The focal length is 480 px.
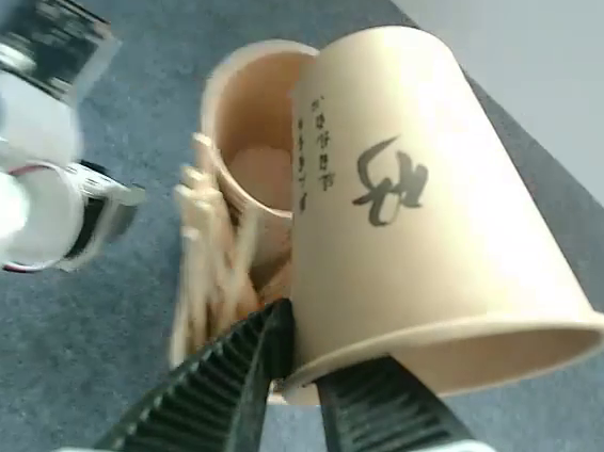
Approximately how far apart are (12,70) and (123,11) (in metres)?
0.262

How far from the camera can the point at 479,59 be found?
465mm

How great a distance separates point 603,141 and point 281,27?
316 millimetres

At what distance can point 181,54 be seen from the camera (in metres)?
0.414

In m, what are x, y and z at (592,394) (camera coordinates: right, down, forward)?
(0.241, 0.140, 0.390)

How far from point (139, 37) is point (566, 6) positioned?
0.353m

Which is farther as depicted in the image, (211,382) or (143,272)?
(143,272)

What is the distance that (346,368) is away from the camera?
0.101m

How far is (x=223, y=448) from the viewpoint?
0.270 feet

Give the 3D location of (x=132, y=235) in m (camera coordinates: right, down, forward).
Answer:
(-0.121, 0.006, 0.354)

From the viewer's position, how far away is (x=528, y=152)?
1.528 ft

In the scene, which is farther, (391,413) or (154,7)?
(154,7)

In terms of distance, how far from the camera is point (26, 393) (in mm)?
310

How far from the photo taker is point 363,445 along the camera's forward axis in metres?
0.082

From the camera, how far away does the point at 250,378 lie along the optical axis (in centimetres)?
9.9

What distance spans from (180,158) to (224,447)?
32.3cm

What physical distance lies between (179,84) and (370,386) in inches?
14.24

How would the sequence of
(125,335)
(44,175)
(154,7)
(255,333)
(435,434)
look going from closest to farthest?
(435,434) → (255,333) → (44,175) → (125,335) → (154,7)

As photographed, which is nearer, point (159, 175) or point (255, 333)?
point (255, 333)

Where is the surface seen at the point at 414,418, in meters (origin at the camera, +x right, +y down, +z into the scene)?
(0.020, 0.034, 0.085)

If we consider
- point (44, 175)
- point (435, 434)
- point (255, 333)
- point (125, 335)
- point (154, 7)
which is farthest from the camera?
point (154, 7)

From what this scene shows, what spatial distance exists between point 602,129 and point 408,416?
43.8 cm

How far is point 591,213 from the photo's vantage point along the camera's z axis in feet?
1.504
